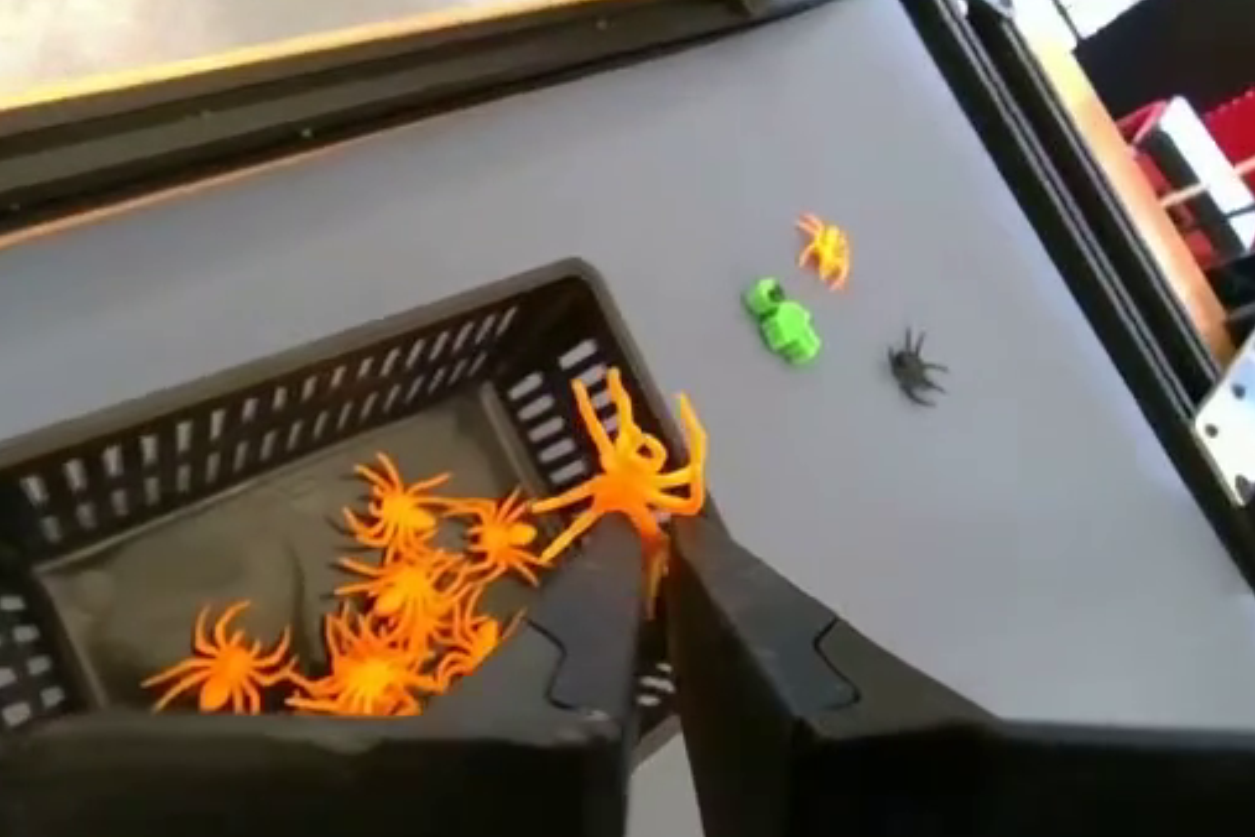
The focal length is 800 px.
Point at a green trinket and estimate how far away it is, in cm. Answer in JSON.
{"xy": [783, 323], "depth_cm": 30.6}
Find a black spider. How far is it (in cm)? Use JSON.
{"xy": [914, 367], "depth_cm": 34.7}
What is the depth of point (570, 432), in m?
0.227
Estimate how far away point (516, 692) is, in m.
0.060
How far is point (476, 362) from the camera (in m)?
0.227
